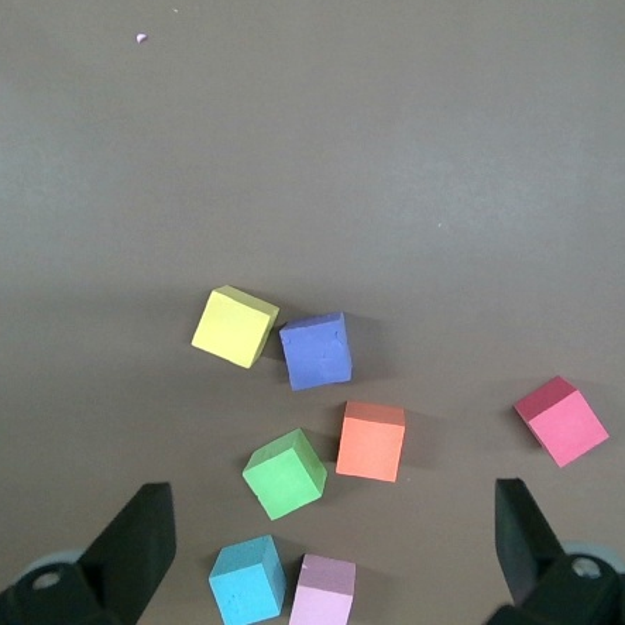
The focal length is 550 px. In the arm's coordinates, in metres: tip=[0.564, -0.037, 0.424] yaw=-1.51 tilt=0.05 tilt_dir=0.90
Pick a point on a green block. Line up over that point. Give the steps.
Green block: at (285, 473)
Spot straight below the gripper: (372, 311)
Gap right in the picture ~ -0.088 m
Gap up in the picture ~ -0.157 m
Picture right, in the arm's axes = (cos(yaw), sin(yaw)) = (cos(-1.51), sin(-1.51)) = (0.061, -0.998)
Picture up, in the arm's axes = (-sin(yaw), cos(yaw)) = (0.998, 0.061)
Move = gap right * picture right + gap up * picture up = -0.088 * (0.061, -0.998) + (-0.157) * (0.998, 0.061) = (-0.162, 0.078) m
New position = tip + move = (0.564, -0.037) + (-0.162, 0.078) = (0.402, 0.041) m
Length of the move = sqrt((-0.162)**2 + 0.078**2) = 0.180 m
Lined up before the move (within 0.02 m)? 0.180 >= 0.02, so no
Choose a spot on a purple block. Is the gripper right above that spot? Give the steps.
Purple block: at (316, 346)
Spot straight below the gripper: (372, 311)
Gap right in the picture ~ -0.054 m
Gap up in the picture ~ -0.027 m
Picture right, in the arm's axes = (cos(yaw), sin(yaw)) = (cos(-1.51), sin(-1.51)) = (0.061, -0.998)
Picture up, in the arm's axes = (-sin(yaw), cos(yaw)) = (0.998, 0.061)
Move = gap right * picture right + gap up * picture up = -0.054 * (0.061, -0.998) + (-0.027) * (0.998, 0.061) = (-0.030, 0.052) m
New position = tip + move = (0.564, -0.037) + (-0.030, 0.052) = (0.534, 0.015) m
Length of the move = sqrt((-0.030)**2 + 0.052**2) = 0.060 m
Lined up (within 0.02 m)? 0.060 >= 0.02, so no
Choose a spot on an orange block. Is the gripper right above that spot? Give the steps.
Orange block: at (373, 435)
Spot straight below the gripper: (372, 311)
Gap right in the picture ~ 0.001 m
Gap up in the picture ~ -0.117 m
Picture right, in the arm's axes = (cos(yaw), sin(yaw)) = (cos(-1.51), sin(-1.51)) = (0.061, -0.998)
Picture up, in the arm's axes = (-sin(yaw), cos(yaw)) = (0.998, 0.061)
Move = gap right * picture right + gap up * picture up = 0.001 * (0.061, -0.998) + (-0.117) * (0.998, 0.061) = (-0.117, -0.008) m
New position = tip + move = (0.564, -0.037) + (-0.117, -0.008) = (0.447, -0.045) m
Length of the move = sqrt((-0.117)**2 + (-0.008)**2) = 0.117 m
Lined up (within 0.02 m)? 0.117 >= 0.02, so no
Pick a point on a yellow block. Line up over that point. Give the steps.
Yellow block: at (237, 320)
Spot straight below the gripper: (372, 311)
Gap right in the picture ~ -0.130 m
Gap up in the picture ~ -0.001 m
Picture right, in the arm's axes = (cos(yaw), sin(yaw)) = (cos(-1.51), sin(-1.51)) = (0.061, -0.998)
Picture up, in the arm's axes = (-sin(yaw), cos(yaw)) = (0.998, 0.061)
Move = gap right * picture right + gap up * picture up = -0.130 * (0.061, -0.998) + (-0.001) * (0.998, 0.061) = (-0.009, 0.130) m
New position = tip + move = (0.564, -0.037) + (-0.009, 0.130) = (0.555, 0.093) m
Length of the move = sqrt((-0.009)**2 + 0.130**2) = 0.130 m
Lined up before the move (within 0.02 m)? 0.130 >= 0.02, so no
